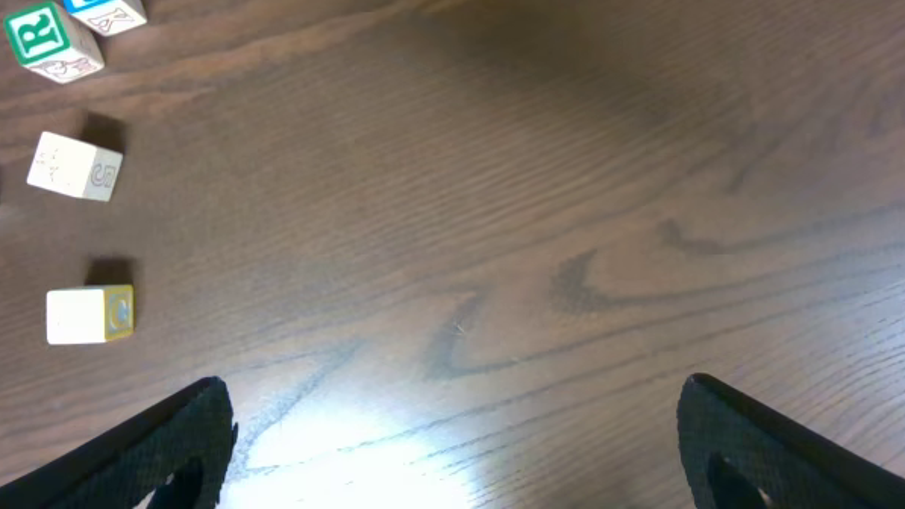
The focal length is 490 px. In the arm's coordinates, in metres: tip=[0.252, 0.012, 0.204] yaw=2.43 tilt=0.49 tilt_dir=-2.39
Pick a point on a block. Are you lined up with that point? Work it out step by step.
Block: at (52, 44)
Spot straight below the gripper: (429, 310)
Gap right in the picture: about -0.212 m
Gap up in the picture: about 0.151 m
Picture right, in the arm's axes = (cos(yaw), sin(yaw)) = (cos(2.43), sin(2.43)) = (-0.757, 0.653)
Picture up, in the arm's axes = (-sin(yaw), cos(yaw)) = (-0.653, -0.757)
Move = gap right * picture right + gap up * picture up = -0.212 * (-0.757, 0.653) + 0.151 * (-0.653, -0.757) = (0.062, -0.253) m
Goal = tip + move = (0.252, 0.012) + (0.062, -0.253) = (0.314, -0.241) m
Distance to move = sqrt(0.062^2 + (-0.253)^2) = 0.260 m
Lined up (within 0.02 m)? 0.260 >= 0.02, so no
